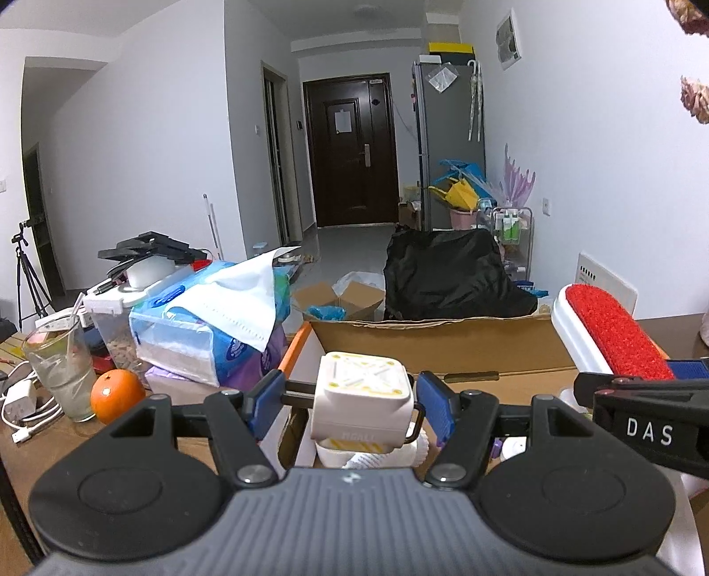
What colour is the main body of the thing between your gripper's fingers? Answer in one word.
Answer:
White
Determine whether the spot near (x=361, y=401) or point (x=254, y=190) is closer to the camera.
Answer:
The spot near (x=361, y=401).
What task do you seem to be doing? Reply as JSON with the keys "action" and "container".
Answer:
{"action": "moving an object into or out of a box", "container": "open cardboard box"}
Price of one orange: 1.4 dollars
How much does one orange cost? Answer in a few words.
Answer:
1.4 dollars
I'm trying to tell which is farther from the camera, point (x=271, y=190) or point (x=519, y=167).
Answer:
Point (x=271, y=190).
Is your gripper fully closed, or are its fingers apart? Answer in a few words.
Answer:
Apart, not fully closed
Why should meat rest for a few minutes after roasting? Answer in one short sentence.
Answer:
Resting helps the meat keep its juices when it is cut.
